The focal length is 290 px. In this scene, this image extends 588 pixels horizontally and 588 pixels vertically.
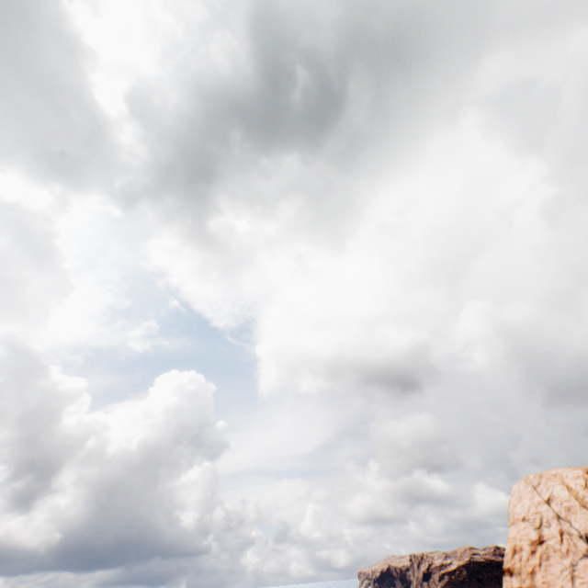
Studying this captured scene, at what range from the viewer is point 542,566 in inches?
2468

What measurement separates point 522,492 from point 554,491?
7.96 meters

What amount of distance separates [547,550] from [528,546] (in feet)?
12.0

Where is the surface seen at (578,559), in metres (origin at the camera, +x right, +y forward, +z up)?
(56.58, 58.50, -52.92)

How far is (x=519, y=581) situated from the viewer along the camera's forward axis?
64125 mm

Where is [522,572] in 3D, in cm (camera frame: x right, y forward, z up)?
(5019, 6462, -6129)

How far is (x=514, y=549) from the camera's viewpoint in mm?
67875

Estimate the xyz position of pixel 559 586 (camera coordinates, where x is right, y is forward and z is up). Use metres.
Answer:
(53.16, 58.97, -58.69)

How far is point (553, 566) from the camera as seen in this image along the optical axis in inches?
2413

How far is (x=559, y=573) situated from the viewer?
59.8 meters

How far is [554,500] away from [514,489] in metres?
10.2

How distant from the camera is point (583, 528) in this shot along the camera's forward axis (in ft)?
196

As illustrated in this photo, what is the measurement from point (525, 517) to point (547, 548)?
6.88 metres

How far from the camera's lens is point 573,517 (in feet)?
204

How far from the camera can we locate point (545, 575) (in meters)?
61.4

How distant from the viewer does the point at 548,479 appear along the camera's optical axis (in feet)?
234

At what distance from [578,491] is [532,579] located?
21250 millimetres
